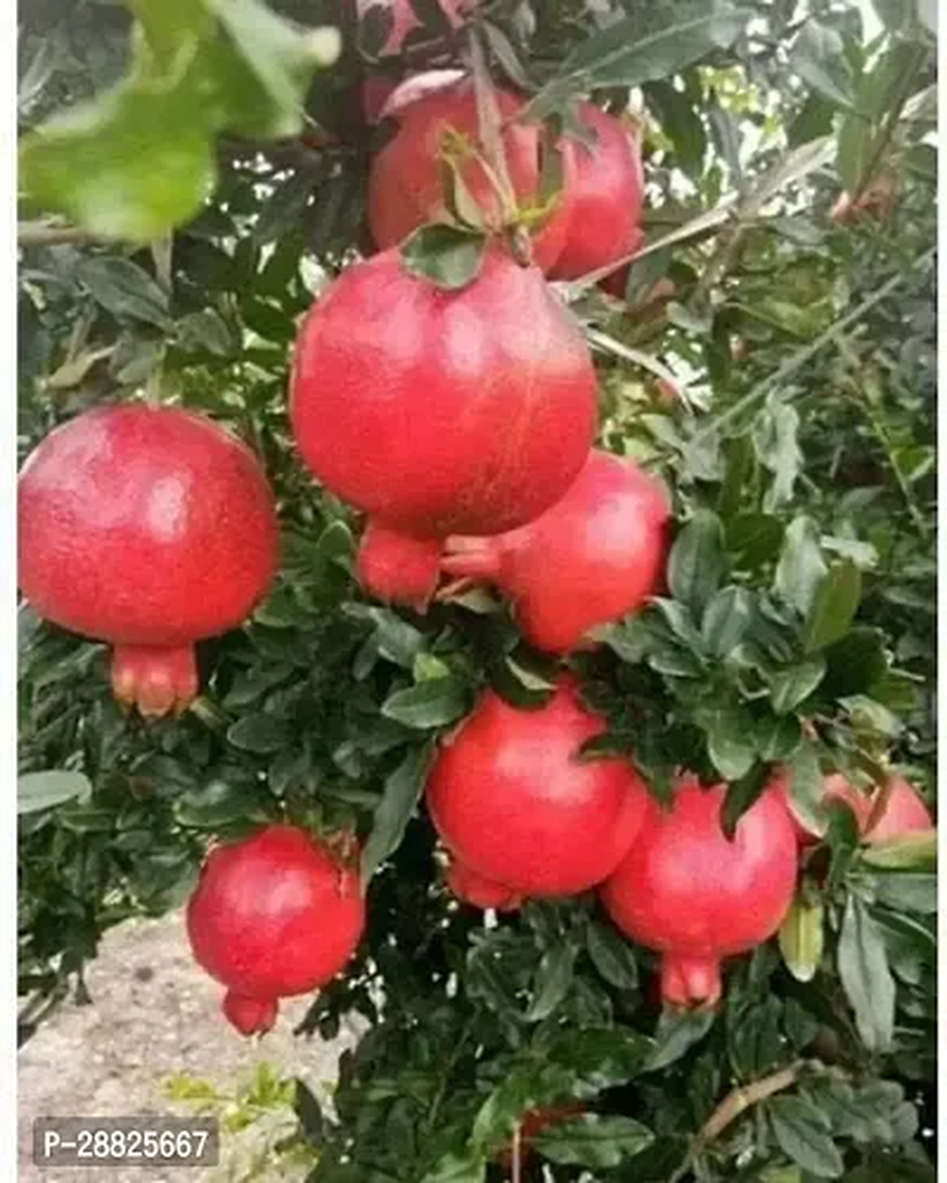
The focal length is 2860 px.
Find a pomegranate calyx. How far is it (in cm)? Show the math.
Location: (155, 677)
Edges: (112, 673), (197, 684)
Size in pixels = sqrt((197 - 112)^2 + (684 - 673)^2) = 86 px
True size ≈ 2.9 cm
Distance from the camera = focal length * true size / size in pixels = 2860 * 2.9 / 86 = 96.4 cm
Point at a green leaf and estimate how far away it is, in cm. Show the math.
Location: (867, 975)
Edges: (851, 895), (881, 1049)
Size in pixels = sqrt((881 - 851)^2 + (1049 - 895)^2) = 157 px
True size ≈ 5.6 cm
Distance from the camera = focal length * true size / size in pixels = 2860 * 5.6 / 157 = 102.0 cm
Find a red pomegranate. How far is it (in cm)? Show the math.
Location: (439, 408)
Edges: (368, 587), (500, 251)
Size in pixels = sqrt((500 - 368)^2 + (587 - 251)^2) = 361 px
True size ≈ 10.4 cm
Distance from the camera = focal length * true size / size in pixels = 2860 * 10.4 / 361 = 82.4 cm
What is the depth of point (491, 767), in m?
0.958
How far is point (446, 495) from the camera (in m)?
0.826
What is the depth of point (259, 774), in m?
1.068
